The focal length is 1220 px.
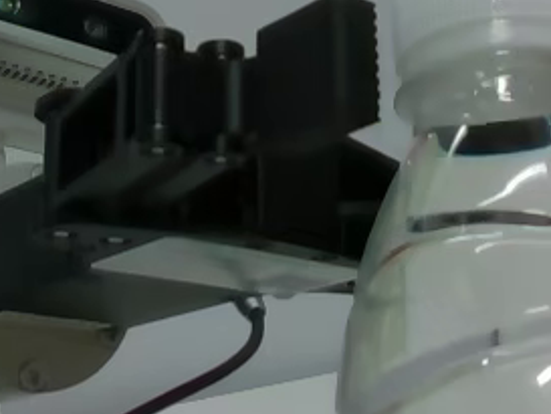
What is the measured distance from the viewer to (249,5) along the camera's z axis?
2.618 ft

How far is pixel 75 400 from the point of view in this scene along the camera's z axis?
811mm

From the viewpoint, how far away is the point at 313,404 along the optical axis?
796mm

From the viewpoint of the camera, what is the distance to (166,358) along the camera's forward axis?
0.821 meters

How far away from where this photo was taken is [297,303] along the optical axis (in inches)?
33.10
